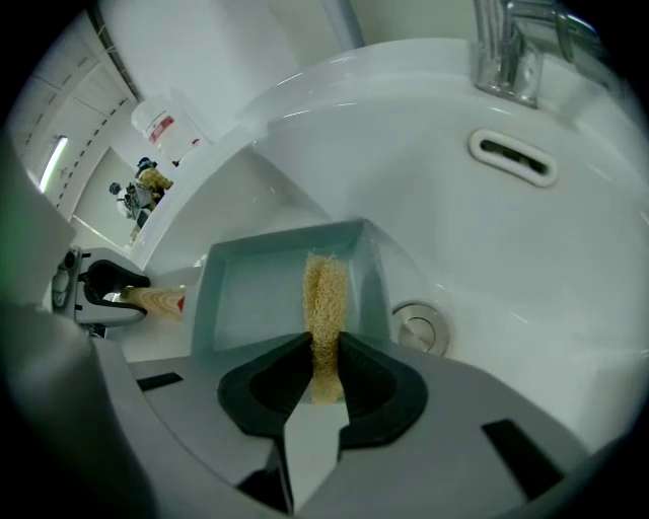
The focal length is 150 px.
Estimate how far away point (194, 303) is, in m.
0.142
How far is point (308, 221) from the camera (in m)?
0.214
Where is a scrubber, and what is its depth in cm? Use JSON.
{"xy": [326, 295], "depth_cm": 10.0}
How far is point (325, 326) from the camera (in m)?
0.097
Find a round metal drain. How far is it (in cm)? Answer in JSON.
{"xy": [418, 327], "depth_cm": 12.8}
